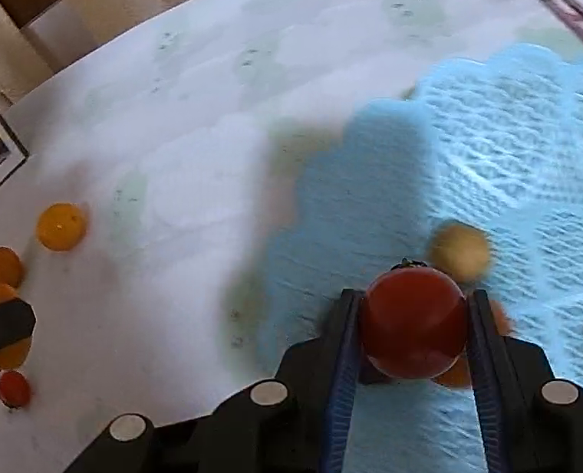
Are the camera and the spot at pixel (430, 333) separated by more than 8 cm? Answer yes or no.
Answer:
Yes
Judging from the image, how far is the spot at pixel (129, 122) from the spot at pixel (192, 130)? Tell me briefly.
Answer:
About 9.8 cm apart.
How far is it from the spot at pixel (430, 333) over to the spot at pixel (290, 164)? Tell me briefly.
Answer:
Around 19.7 cm.
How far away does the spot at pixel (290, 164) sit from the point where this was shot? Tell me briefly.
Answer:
29.2 cm from the camera.
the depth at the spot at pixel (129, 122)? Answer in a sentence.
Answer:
I'd say 41.7 cm.
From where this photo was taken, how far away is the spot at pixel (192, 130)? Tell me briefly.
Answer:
Depth: 36.0 cm.
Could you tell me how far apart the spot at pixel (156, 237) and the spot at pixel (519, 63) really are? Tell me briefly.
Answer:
Looks like 24.8 cm.
